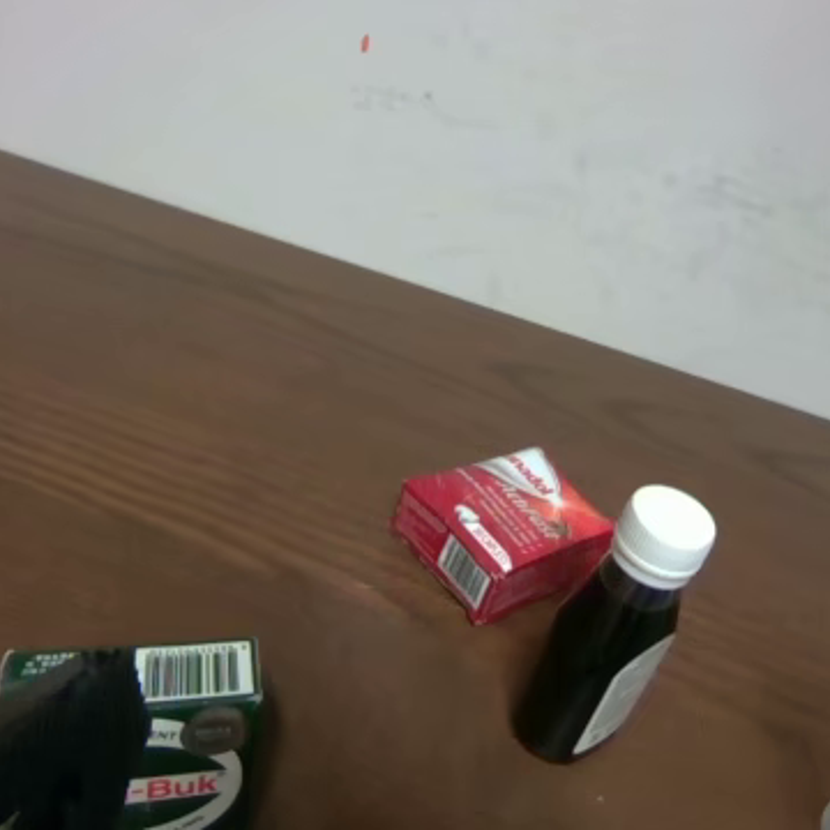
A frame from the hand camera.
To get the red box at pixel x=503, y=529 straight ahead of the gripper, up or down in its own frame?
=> down
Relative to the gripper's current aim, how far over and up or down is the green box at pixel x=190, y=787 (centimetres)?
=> 8 to the left, 12 down
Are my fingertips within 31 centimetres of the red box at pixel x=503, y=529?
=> Yes.
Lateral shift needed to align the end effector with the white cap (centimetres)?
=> 6 to the right
